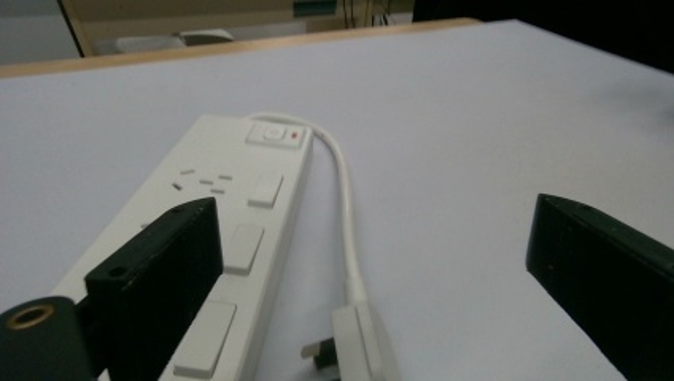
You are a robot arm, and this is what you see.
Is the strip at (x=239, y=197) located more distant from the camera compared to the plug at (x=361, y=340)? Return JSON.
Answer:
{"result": true}
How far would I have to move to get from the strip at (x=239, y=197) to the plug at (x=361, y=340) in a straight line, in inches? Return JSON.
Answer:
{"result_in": 4.1}
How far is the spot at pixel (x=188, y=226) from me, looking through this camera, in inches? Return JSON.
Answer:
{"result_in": 3.1}
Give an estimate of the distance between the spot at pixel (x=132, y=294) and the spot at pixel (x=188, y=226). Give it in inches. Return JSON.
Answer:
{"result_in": 0.9}
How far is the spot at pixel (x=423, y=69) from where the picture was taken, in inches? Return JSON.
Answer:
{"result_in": 17.0}
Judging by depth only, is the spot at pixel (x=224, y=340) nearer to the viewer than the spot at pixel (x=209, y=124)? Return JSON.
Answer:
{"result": true}
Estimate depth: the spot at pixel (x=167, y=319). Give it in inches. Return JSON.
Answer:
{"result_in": 2.8}
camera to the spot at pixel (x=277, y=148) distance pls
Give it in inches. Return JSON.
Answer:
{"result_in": 9.2}
